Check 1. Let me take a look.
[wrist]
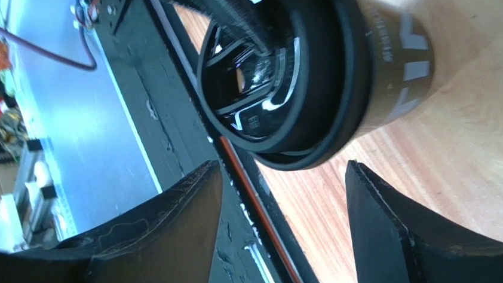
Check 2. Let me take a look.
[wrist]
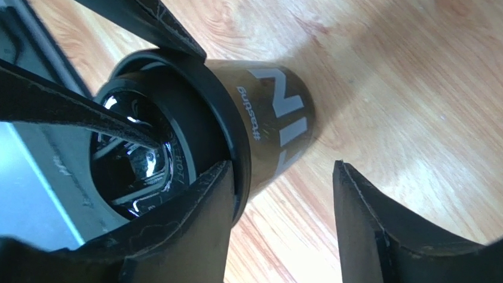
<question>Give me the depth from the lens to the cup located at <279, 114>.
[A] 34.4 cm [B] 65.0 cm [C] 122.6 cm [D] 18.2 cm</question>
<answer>D</answer>
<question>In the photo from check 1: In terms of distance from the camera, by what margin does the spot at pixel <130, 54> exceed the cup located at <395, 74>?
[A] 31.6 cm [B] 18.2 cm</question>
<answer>A</answer>
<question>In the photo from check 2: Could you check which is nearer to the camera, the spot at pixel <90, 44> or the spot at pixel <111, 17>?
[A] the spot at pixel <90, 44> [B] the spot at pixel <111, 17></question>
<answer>B</answer>
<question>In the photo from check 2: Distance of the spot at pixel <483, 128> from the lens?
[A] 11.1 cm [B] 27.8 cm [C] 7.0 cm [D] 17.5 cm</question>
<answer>D</answer>
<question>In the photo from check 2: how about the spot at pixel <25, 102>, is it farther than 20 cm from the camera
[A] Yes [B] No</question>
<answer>B</answer>
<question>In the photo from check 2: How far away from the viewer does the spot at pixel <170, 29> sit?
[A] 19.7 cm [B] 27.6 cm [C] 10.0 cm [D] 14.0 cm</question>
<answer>D</answer>
